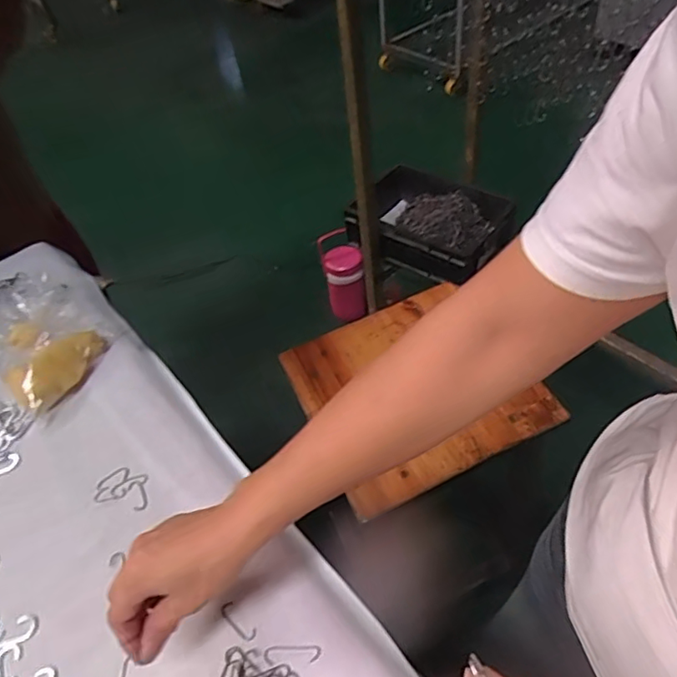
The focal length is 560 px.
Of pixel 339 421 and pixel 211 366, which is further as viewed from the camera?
pixel 211 366

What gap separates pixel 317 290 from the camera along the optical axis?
1.927m

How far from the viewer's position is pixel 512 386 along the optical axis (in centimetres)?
35.2

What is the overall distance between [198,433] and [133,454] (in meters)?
0.063

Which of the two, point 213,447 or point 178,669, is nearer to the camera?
point 178,669

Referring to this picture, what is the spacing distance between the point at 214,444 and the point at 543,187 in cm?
102.7

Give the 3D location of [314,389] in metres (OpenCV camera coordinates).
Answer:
(-0.033, 0.070, 0.786)

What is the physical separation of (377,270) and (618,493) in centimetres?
98.7

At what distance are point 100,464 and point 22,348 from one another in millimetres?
187

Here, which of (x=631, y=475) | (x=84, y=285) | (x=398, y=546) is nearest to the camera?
(x=631, y=475)

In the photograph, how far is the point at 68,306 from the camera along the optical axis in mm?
694

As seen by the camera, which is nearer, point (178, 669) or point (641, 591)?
point (641, 591)

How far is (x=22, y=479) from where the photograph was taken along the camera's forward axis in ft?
1.847

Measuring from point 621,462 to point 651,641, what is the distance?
4.43 inches

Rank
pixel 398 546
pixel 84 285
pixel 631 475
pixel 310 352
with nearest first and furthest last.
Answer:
pixel 631 475 → pixel 84 285 → pixel 310 352 → pixel 398 546

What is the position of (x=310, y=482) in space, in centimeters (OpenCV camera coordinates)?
(-1.8, 9.2, 36.8)

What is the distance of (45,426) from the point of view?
1.973ft

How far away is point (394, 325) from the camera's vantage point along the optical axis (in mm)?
851

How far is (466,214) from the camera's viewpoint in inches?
49.89

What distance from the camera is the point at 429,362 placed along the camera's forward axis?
0.348 metres

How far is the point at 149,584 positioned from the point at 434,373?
0.760ft

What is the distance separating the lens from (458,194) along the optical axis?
50.55 inches

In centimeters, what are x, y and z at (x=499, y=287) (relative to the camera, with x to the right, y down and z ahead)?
(9.8, -3.1, 33.6)
